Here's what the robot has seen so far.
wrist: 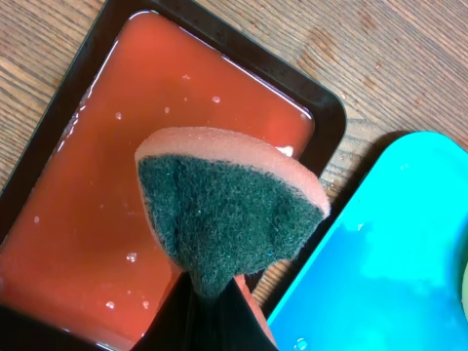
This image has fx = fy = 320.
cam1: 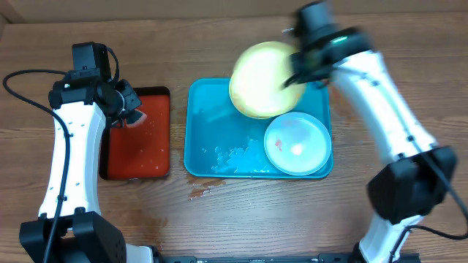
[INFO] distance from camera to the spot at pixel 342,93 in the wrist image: 28.2 centimetres
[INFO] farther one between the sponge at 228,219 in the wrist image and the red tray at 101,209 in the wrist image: The red tray
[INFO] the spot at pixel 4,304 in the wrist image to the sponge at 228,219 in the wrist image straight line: 24.6 centimetres
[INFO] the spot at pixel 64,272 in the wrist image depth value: 23.8 centimetres
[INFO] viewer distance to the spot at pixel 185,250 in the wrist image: 7.9 centimetres
